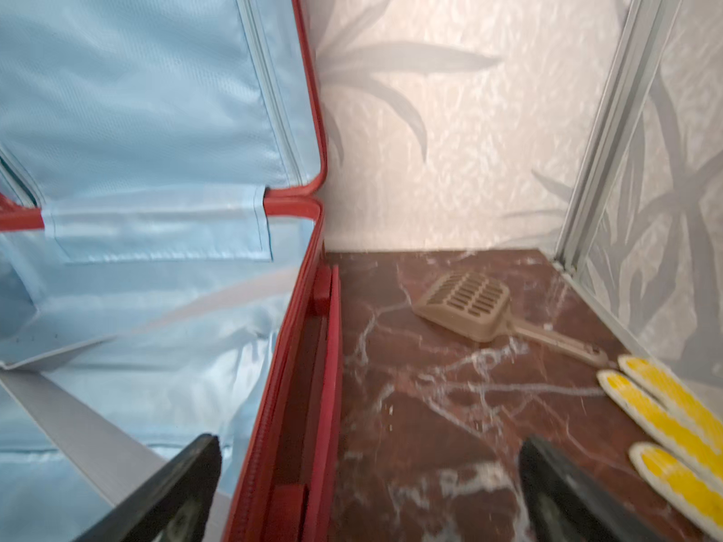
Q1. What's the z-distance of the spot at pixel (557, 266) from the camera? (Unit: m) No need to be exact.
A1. 0.48m

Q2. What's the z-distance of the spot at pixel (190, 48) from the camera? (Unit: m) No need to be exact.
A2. 0.29m

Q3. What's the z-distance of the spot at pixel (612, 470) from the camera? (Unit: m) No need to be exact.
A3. 0.22m

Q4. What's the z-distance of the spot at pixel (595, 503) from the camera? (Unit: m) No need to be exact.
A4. 0.06m

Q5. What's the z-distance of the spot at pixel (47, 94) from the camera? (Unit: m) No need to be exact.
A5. 0.32m

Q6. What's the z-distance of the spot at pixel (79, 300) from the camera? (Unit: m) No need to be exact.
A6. 0.38m

